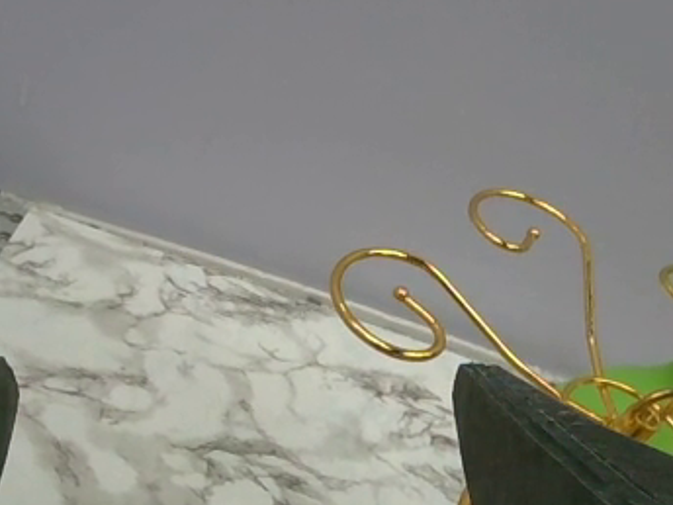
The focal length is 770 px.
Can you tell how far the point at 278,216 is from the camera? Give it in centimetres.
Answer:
75.7
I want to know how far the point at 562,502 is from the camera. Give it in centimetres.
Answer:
9.8
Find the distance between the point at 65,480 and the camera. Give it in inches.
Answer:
21.1
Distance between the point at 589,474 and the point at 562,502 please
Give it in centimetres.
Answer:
0.8
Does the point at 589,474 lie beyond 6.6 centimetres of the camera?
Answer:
yep
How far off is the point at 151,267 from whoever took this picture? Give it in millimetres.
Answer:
734
